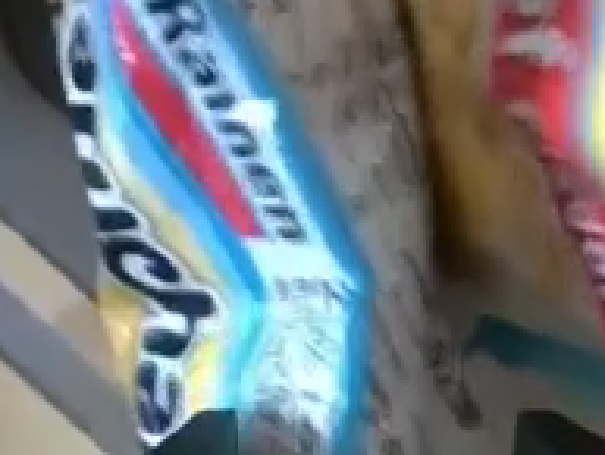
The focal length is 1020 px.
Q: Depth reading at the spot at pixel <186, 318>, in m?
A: About 0.110 meters.
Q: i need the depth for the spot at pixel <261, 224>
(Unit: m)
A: About 0.102 meters.
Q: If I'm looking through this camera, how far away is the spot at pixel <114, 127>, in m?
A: About 0.106 meters.
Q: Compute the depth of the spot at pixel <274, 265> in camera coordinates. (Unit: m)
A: About 0.104 meters.
